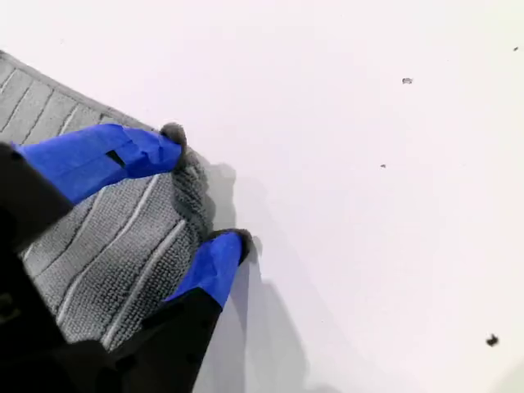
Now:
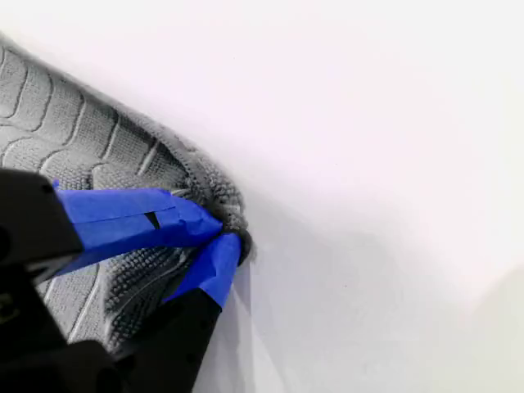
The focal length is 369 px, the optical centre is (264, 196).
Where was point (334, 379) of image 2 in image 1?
out of view
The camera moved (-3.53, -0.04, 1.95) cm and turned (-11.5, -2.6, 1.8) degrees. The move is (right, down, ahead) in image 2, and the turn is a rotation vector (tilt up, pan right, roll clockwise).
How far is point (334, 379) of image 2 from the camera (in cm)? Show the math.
Match in image 1: out of view, so can't triangulate
Depth ≈ 13.9 cm
